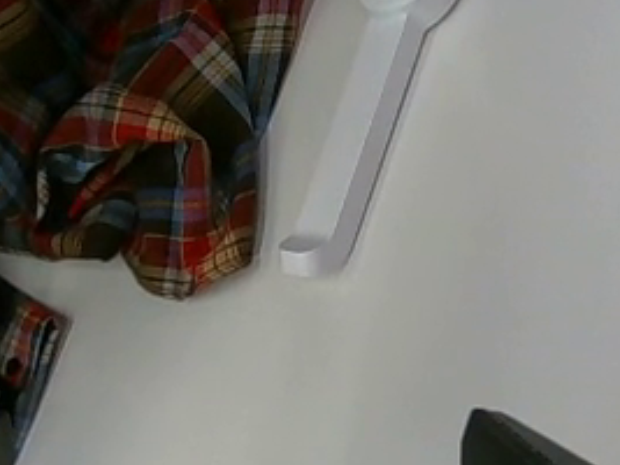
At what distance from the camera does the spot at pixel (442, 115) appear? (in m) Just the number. 0.516
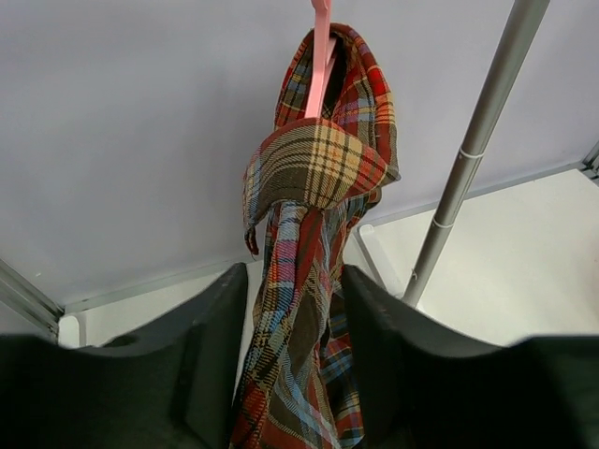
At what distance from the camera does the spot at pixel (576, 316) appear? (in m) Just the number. 0.598
